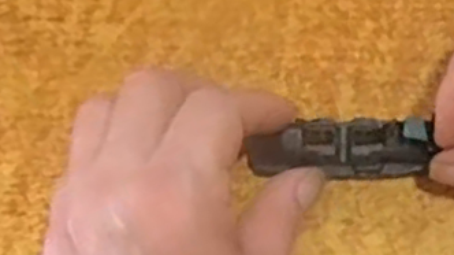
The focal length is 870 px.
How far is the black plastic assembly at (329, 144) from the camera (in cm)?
33.9
